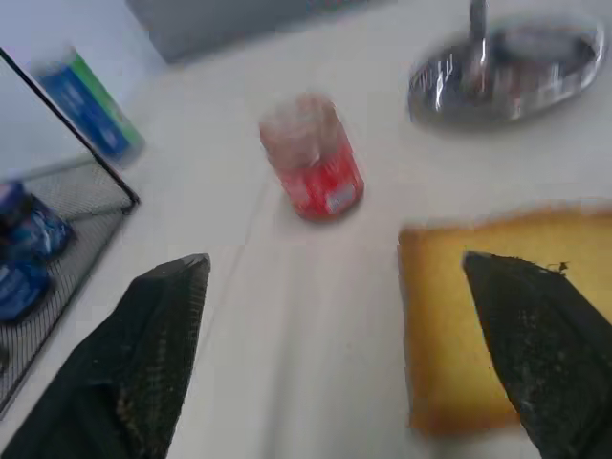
[request] how far is it the surface at [248, 406] to the surface at [543, 236]
[reply] 18.7 cm
[request] Next, the distance between the surface at [565, 356] and the surface at [339, 157].
[reply] 21.0 cm
[request] If I'm looking through this camera, how far away is the surface at [543, 236]?
[reply] 20.5 cm
[request] Distance from the surface at [526, 54] to the surface at [424, 265]?
[reply] 23.2 cm
[request] Is the surface at [248, 406] in excess of 30 cm from the lens? Reply YES or NO.
[reply] NO
